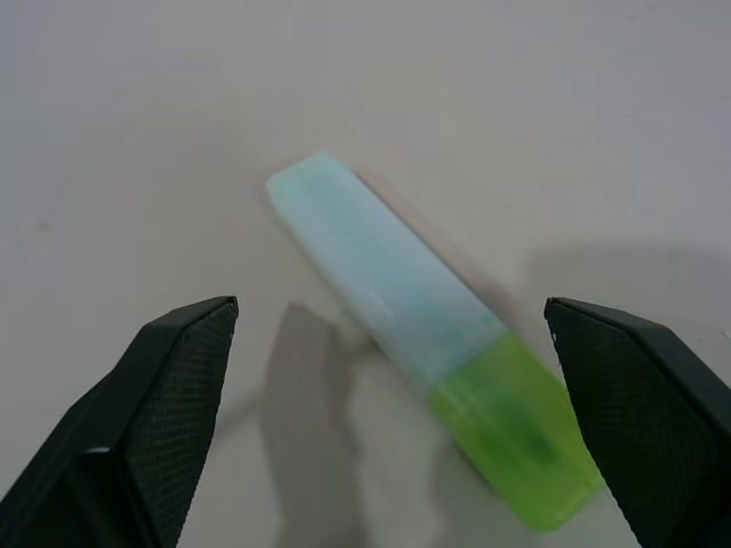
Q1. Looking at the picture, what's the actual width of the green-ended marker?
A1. 2.6 centimeters

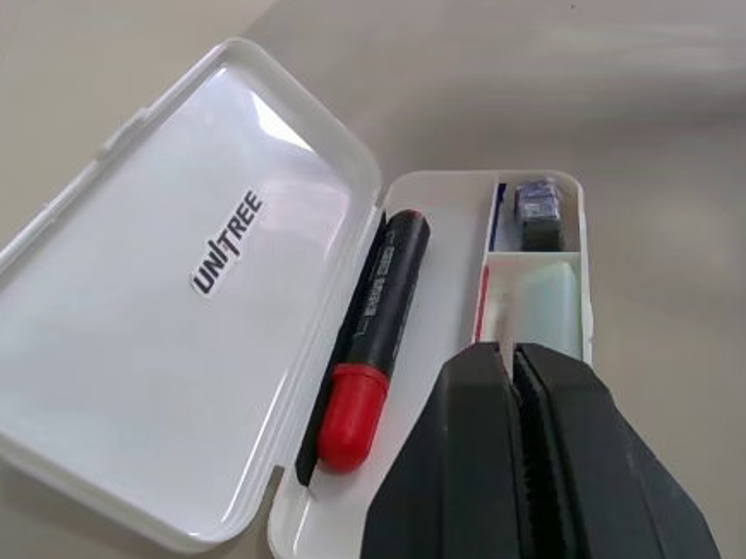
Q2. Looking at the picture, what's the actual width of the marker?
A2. 1.6 centimeters

